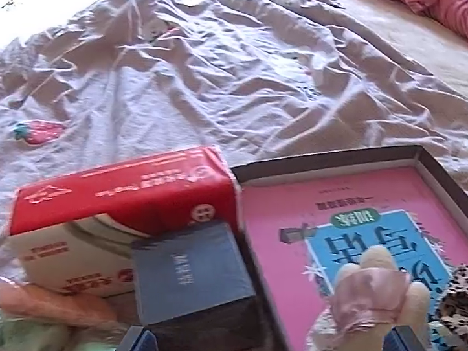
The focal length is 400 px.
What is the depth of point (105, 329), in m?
0.261
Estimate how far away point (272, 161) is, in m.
0.380
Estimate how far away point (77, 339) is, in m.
0.263
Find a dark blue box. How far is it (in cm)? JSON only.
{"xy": [196, 294], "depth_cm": 24.5}
